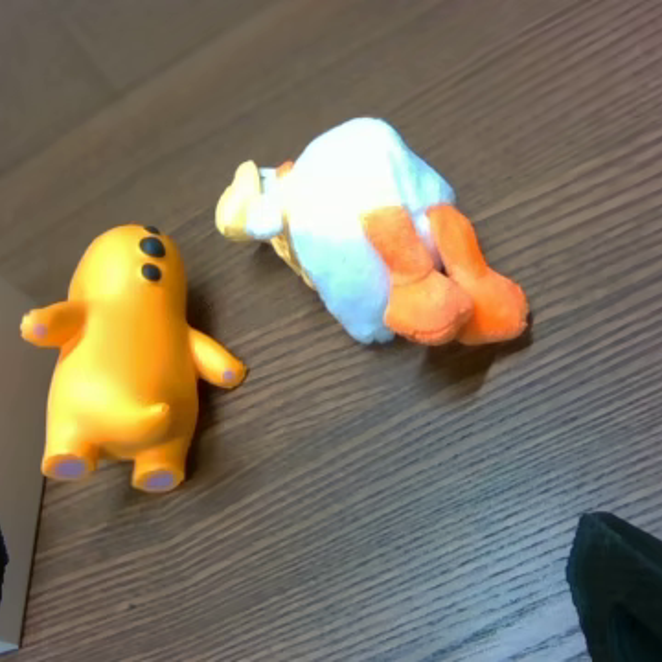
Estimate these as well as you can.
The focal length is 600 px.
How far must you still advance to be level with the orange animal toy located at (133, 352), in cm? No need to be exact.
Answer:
approximately 16 cm
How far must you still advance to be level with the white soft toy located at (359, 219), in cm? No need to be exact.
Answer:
approximately 15 cm
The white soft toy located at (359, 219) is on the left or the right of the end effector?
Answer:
right
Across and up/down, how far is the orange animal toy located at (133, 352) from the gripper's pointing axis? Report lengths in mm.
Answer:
left 63 mm, down 45 mm
